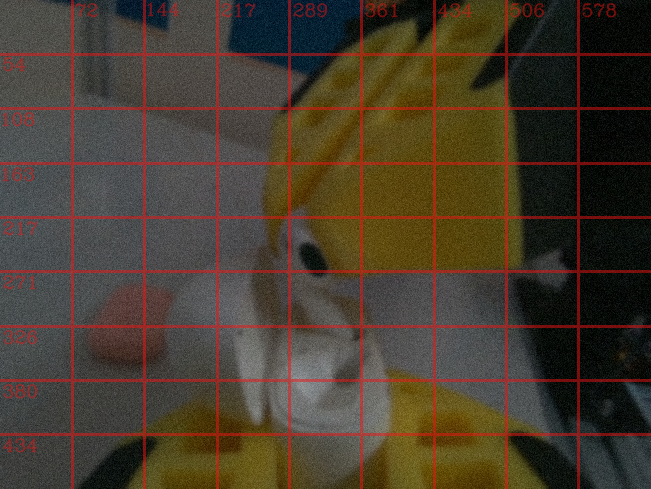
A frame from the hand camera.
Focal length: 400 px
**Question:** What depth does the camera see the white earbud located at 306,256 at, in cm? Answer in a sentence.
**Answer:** The camera depth at the white earbud located at 306,256 is 6.9 centimetres.

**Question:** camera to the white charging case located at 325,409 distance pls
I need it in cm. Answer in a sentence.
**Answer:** The white charging case located at 325,409 sits 6.4 centimetres from the camera.

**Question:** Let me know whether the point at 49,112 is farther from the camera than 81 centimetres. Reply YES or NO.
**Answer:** NO

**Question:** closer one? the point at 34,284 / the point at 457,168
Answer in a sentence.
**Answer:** Of the two, the point at 34,284 and the point at 457,168, the one nearest the camera is the point at 457,168.

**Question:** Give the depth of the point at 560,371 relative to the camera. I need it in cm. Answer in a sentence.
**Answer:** The distance from the camera to the point at 560,371 is 33.9 centimetres.

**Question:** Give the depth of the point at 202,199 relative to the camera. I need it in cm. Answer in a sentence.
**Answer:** The range from the camera to the point at 202,199 is 45.6 centimetres.

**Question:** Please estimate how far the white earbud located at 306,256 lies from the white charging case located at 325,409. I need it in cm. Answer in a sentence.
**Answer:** The vector from the white earbud located at 306,256 to the white charging case located at 325,409 has a length of 2.5 centimetres.

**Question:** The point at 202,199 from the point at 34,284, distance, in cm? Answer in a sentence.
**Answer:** Measured point to point, the point at 202,199 and the point at 34,284 are 20.4 centimetres apart.

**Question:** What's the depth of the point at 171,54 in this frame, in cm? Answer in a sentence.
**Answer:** In camera coordinates, the point at 171,54 has a depth of 68.1 centimetres.

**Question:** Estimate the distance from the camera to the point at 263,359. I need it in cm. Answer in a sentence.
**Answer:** The image puts the point at 263,359 at a depth of 7.2 centimetres.

